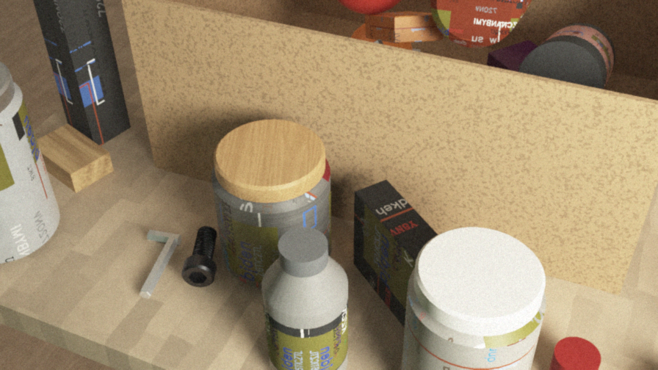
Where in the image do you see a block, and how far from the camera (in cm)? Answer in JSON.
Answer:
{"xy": [74, 158], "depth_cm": 70.0}

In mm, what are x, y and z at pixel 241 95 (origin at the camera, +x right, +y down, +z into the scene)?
(-67, -69, 626)

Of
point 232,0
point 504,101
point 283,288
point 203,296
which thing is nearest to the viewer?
point 283,288

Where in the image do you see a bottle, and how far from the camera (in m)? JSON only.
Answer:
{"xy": [305, 305], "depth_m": 0.490}

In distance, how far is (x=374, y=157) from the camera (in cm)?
61.3

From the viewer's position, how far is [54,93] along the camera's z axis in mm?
2455

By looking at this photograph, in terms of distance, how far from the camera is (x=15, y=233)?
0.62 m

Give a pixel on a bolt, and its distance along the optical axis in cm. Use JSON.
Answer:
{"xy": [201, 259], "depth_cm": 60.3}

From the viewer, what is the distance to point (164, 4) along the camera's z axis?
59.9 cm

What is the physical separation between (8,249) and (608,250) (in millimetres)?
447

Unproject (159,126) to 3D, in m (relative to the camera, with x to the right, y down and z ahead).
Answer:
(-0.143, -0.049, 0.686)

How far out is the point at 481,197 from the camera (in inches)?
23.50

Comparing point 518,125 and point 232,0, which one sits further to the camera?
point 232,0

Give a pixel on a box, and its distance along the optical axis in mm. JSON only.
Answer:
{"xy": [402, 27], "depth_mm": 642}

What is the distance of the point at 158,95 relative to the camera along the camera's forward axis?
662 mm

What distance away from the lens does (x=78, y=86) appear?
0.70 m

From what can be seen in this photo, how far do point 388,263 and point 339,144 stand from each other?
10.4cm

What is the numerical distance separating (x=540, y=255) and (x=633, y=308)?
7.6 centimetres

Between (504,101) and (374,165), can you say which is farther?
(374,165)

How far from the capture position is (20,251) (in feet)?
2.06

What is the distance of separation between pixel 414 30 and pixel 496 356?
0.948 ft
